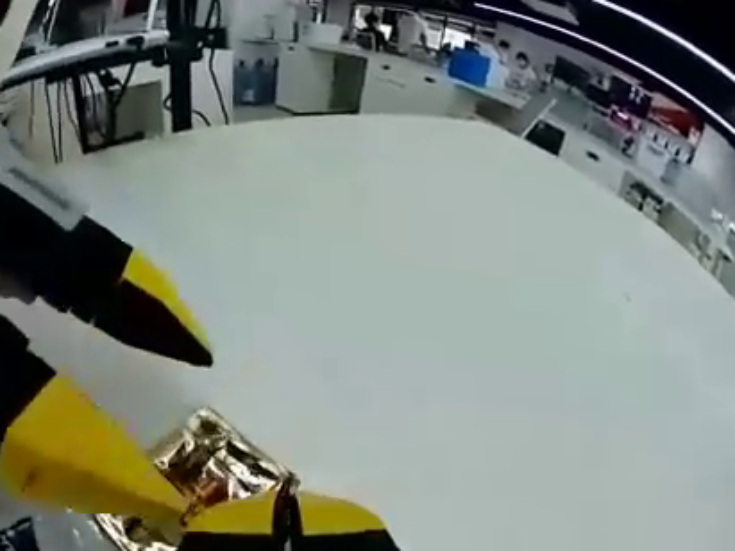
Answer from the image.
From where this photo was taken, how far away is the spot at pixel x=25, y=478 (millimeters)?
42 mm or so.
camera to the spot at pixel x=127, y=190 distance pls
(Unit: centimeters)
Around 26.7 cm.
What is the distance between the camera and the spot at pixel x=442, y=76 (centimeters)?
Its depth is about 233.5 cm.
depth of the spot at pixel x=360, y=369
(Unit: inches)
It's about 6.7 in away.
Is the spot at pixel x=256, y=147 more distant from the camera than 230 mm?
yes
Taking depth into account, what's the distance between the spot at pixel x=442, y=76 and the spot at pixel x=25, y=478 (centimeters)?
It's about 277.5 cm.
